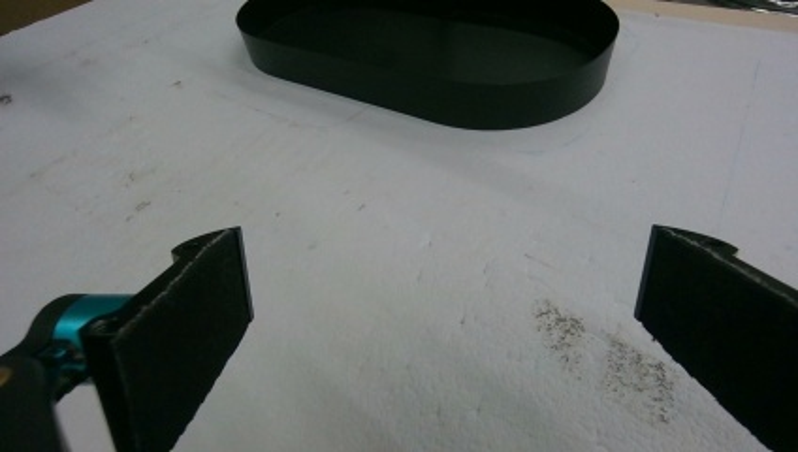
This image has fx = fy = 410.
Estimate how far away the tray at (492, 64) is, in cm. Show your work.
Physical size ≈ 24.9 cm
Opposite edges: (255, 64), (606, 64)
Size in pixels = 606 − 255 = 351 px
Distance = focal length × physical size / size in pixels = 410 × 24.9 / 351 = 29.1 cm
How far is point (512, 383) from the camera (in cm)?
14.1
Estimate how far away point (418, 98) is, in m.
0.245
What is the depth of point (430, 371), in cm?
14.7
